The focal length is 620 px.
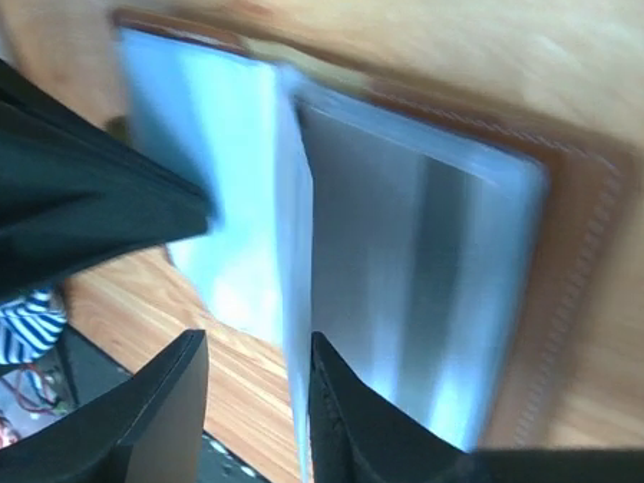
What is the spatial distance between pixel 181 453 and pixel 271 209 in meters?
0.093

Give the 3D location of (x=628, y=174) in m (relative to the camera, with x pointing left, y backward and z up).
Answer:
(-0.054, -0.114, 0.012)

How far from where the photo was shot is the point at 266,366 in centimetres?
23.5

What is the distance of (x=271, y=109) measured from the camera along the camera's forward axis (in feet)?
0.551

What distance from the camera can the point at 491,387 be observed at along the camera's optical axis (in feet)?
0.508

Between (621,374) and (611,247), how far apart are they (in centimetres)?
2.8

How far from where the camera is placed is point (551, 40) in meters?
0.114

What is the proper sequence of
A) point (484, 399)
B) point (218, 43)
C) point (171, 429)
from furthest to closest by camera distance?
point (218, 43) → point (484, 399) → point (171, 429)

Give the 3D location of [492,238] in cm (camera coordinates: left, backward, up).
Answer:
(-3.6, -13.6, 0.1)

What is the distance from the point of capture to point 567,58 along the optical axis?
0.114 metres

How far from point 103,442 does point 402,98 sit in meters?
0.099

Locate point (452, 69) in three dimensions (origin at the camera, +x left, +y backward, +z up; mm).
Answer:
(-27, -131, 35)

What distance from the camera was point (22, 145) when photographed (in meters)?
0.165

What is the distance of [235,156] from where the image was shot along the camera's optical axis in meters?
0.186

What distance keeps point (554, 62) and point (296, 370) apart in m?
0.134

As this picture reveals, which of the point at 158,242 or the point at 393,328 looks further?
the point at 158,242

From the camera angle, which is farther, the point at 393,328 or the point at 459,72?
the point at 393,328

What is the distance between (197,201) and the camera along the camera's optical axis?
0.198 m

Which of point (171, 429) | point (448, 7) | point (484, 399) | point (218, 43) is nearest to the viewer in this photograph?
point (171, 429)

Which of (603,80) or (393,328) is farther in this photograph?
(393,328)

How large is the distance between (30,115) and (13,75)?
0.015m

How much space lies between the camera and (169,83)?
19.0cm

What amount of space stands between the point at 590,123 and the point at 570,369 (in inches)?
2.16
